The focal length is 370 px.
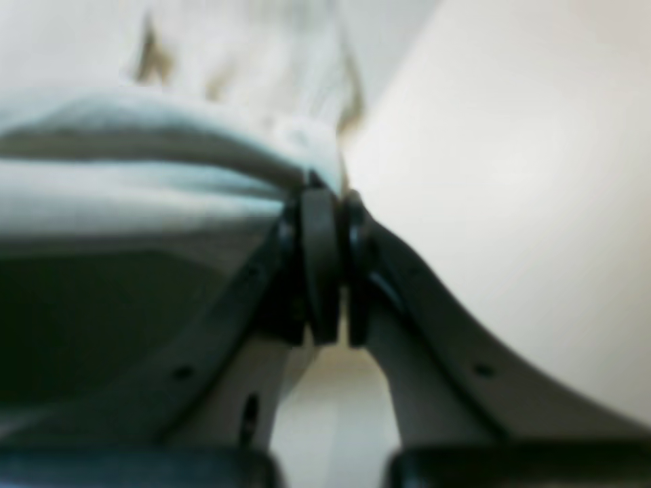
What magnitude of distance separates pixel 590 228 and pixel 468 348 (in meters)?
0.285

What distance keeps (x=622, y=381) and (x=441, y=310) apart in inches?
11.07

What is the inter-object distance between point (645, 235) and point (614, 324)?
0.087 meters

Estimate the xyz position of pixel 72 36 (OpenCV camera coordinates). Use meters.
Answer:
(-0.142, -0.117, 0.212)

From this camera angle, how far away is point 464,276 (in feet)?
0.799

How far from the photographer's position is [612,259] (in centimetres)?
27.9

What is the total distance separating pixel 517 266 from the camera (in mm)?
256

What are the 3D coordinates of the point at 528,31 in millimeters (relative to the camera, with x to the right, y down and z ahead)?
(169, -177, 302)

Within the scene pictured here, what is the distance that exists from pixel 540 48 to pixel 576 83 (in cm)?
4.2

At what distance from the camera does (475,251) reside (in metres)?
0.249

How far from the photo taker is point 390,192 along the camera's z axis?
24.2cm

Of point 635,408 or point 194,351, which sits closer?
point 194,351

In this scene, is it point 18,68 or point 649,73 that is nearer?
point 18,68

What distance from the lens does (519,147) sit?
0.277 metres

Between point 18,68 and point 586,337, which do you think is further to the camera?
point 586,337

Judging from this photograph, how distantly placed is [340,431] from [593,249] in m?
0.233

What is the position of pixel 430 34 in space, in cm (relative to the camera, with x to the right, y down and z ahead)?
(7.9, -15.6, 27.4)

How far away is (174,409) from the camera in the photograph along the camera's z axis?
5.1 cm

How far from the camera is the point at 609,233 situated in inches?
11.19

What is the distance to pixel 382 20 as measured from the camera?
0.266 metres

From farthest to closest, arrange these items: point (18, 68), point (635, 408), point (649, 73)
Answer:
point (649, 73), point (635, 408), point (18, 68)

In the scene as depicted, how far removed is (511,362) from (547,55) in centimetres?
33.9

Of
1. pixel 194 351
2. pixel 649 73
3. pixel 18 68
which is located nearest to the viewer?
pixel 194 351
